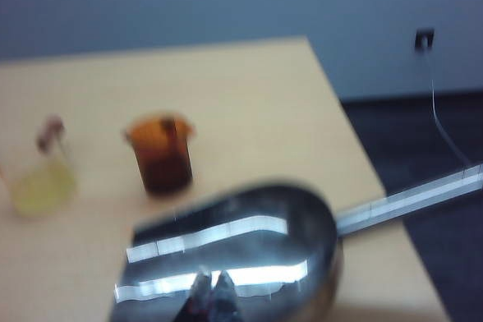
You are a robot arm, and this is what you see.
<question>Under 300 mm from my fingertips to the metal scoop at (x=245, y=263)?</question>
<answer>Yes</answer>
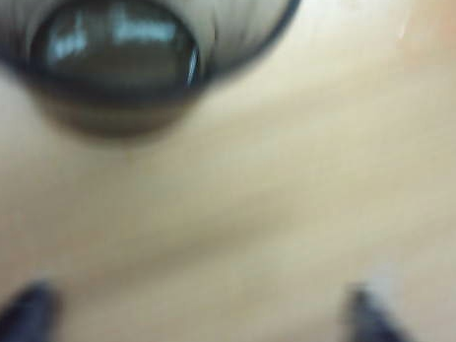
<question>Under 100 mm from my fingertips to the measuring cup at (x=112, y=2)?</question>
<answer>Yes</answer>
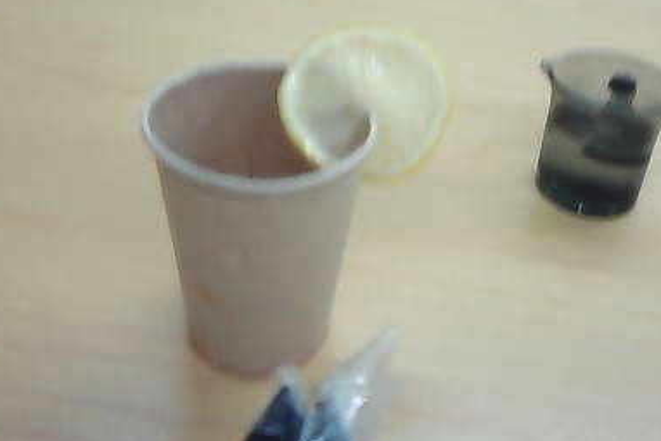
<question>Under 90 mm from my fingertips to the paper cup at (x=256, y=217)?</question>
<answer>No</answer>
